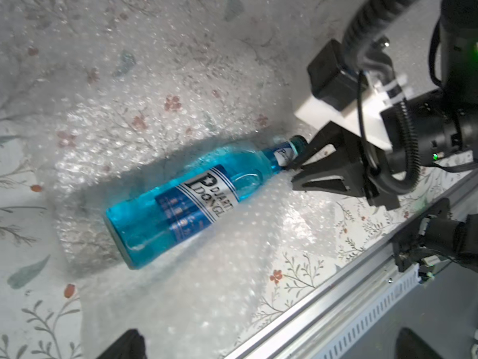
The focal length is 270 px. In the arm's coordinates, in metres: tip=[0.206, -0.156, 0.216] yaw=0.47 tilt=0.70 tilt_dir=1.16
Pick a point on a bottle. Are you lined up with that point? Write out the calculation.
Bottle: pixel (153, 221)
Going straight down, the gripper lands at: (168, 248)
Error right in the picture ≈ -0.011 m
Error up in the picture ≈ 0.022 m
Picture right, in the arm's axes = (cos(yaw), sin(yaw)) = (cos(0.47), sin(0.47)) = (0.892, 0.453)
Picture up, in the arm's axes = (-sin(yaw), cos(yaw)) = (-0.453, 0.892)
Move = error right × picture right + error up × picture up = -0.011 × (0.892, 0.453) + 0.022 × (-0.453, 0.892) = (-0.020, 0.015) m
New position = tip + move = (0.206, -0.156) + (-0.020, 0.015) = (0.186, -0.141) m
Distance to move = √((-0.020)² + 0.015²) = 0.025 m
Lined up (within 0.02 m)? 0.025 ≥ 0.02, so no
